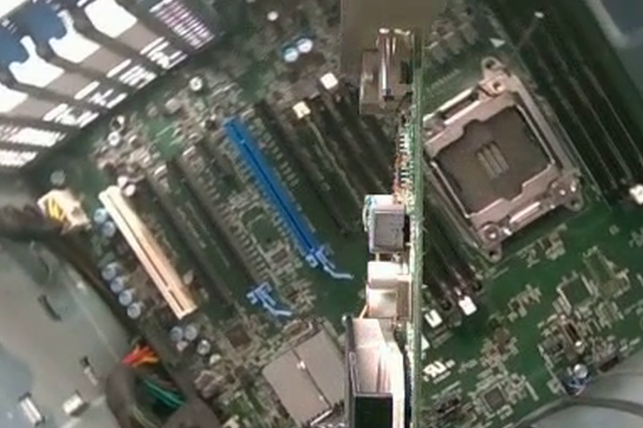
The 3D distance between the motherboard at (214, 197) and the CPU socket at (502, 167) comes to 169 millimeters.
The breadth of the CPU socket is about 74 millimeters.
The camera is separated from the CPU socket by 382 millimeters.
